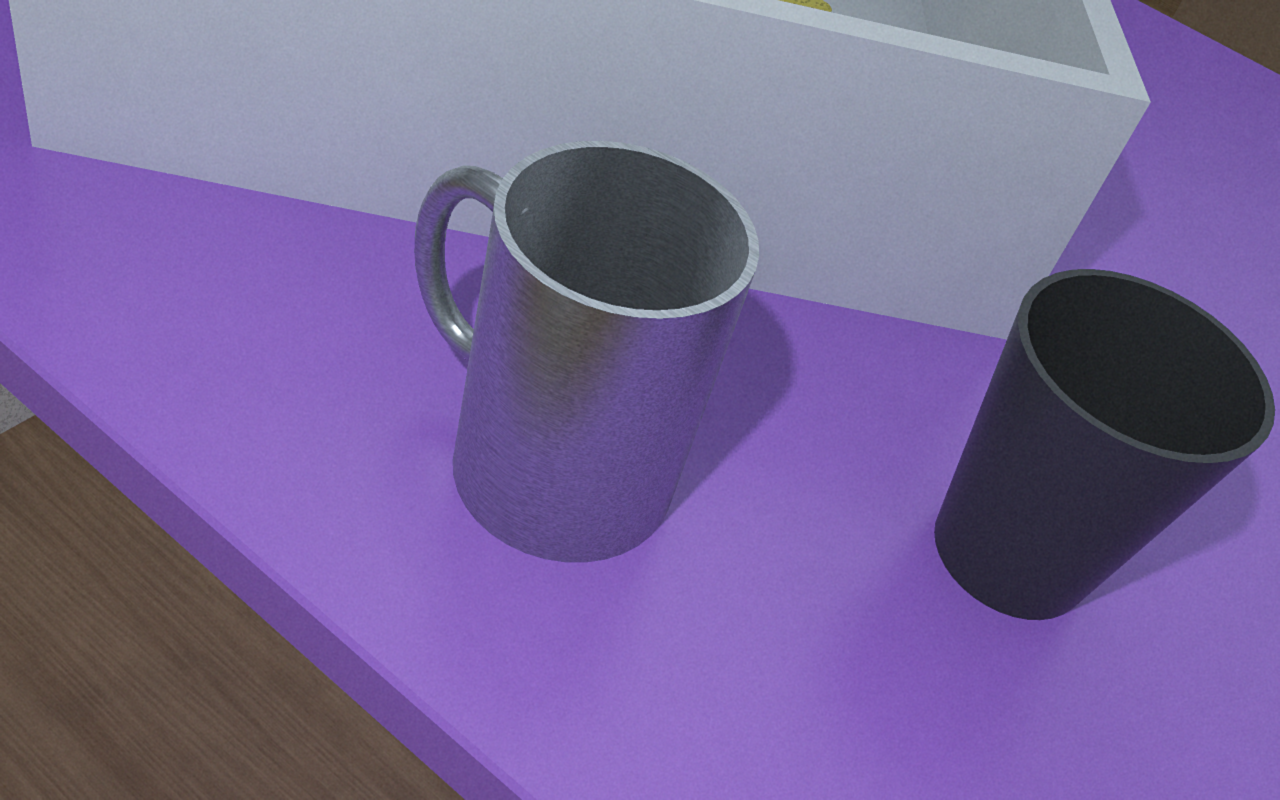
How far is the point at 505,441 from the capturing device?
1.265 ft

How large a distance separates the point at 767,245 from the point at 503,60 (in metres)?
0.128

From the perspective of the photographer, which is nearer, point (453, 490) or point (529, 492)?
point (529, 492)

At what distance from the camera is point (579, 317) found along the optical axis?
339mm

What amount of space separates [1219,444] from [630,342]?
0.195m

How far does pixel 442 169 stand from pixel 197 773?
82.7 centimetres

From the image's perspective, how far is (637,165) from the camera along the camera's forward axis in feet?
1.281

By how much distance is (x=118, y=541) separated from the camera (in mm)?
1275

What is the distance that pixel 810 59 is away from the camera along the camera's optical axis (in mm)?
451

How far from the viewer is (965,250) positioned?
508 mm

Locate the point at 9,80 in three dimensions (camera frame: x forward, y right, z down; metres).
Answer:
(0.519, -0.255, -0.129)

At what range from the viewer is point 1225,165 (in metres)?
0.678

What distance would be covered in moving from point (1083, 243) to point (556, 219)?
0.309 meters

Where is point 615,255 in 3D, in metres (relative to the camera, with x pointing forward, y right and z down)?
(0.416, -0.008, -0.047)

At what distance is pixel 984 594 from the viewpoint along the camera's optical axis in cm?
43.7

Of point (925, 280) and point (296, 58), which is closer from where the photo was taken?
point (296, 58)

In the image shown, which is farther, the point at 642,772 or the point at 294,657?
the point at 294,657

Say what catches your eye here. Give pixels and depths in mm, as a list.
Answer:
- cup [1073, 473]: 379 mm
